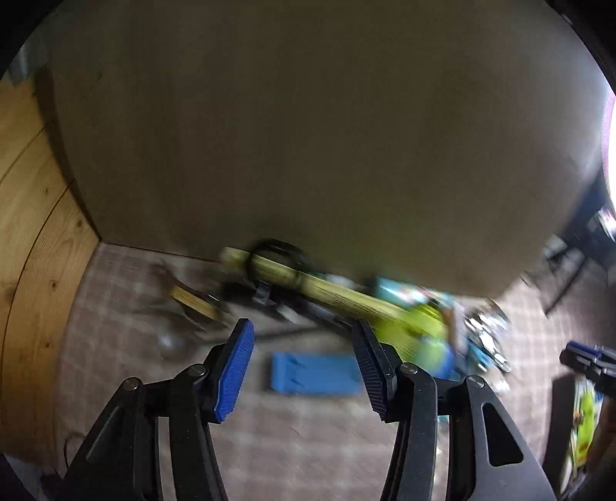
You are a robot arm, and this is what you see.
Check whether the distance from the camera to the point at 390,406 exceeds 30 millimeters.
yes
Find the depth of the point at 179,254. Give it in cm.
23.0 centimeters.
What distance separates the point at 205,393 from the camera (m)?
Looks like 0.067 meters.
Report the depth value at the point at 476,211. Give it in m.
Depth: 0.147 meters.
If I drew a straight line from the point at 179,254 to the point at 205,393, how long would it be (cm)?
I get 19.8 centimeters.
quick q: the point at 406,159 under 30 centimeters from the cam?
yes
